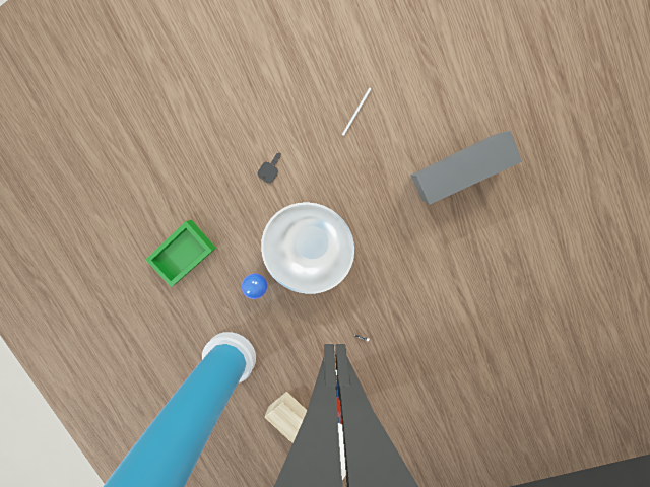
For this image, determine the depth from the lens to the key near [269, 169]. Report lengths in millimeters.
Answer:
465 millimeters
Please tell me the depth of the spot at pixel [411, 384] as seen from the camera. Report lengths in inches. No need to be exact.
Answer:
21 inches
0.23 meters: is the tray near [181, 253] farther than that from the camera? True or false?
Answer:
true
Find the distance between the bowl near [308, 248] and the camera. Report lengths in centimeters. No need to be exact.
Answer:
49 centimeters
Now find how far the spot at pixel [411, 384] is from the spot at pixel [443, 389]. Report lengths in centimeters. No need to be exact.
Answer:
5 centimeters
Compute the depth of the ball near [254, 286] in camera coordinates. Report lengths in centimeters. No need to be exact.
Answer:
47 centimeters
